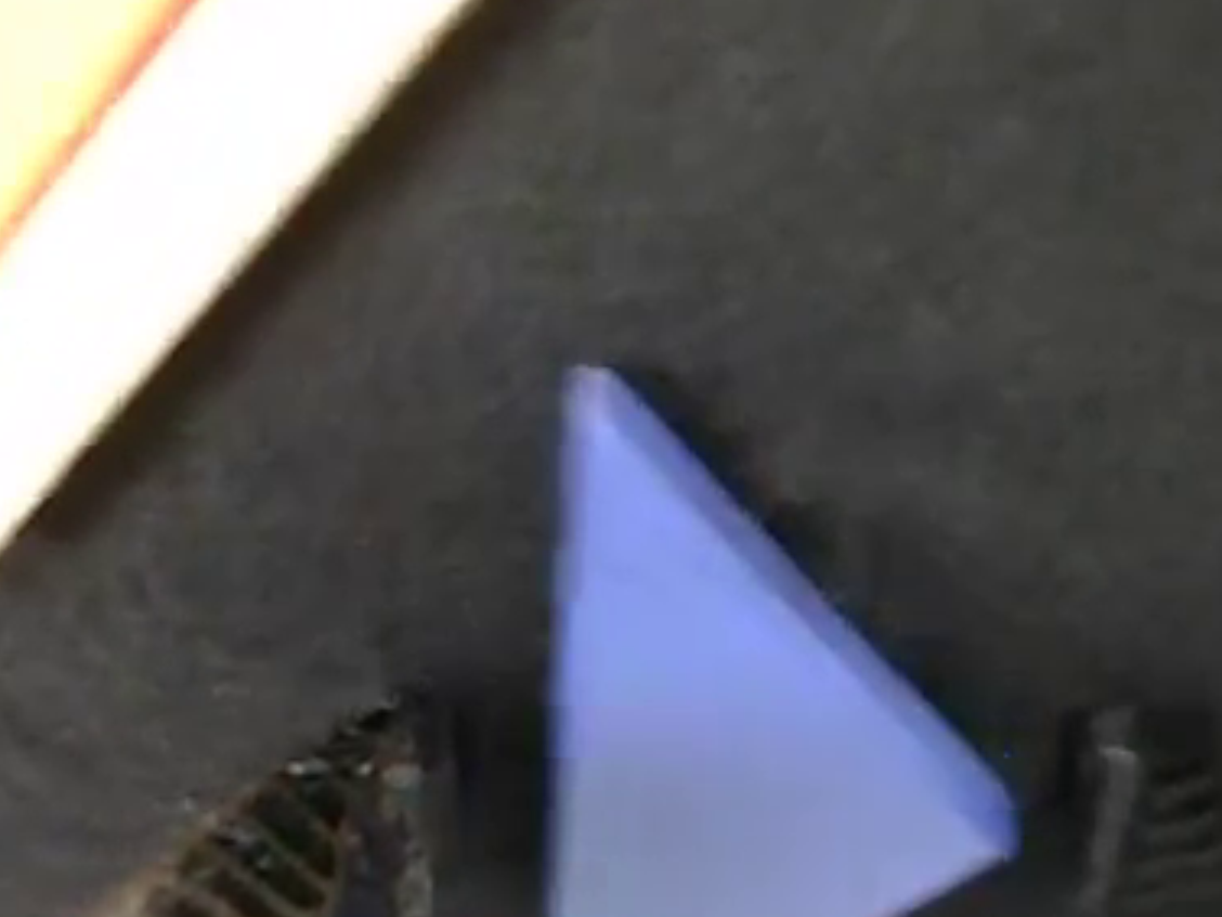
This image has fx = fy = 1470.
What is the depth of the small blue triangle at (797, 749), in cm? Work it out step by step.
Actual size ≈ 3.1 cm
Endpoints: (556, 737), (975, 758)
Size in pixels = √((975 − 556)² + (758 − 737)²) = 420 px
Distance from the camera = focal length × actual size ÷ size in pixels = 1470 × 3.1 ÷ 420 = 10.8 cm
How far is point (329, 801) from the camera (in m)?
0.11
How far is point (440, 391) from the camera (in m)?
0.10
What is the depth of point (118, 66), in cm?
8.4
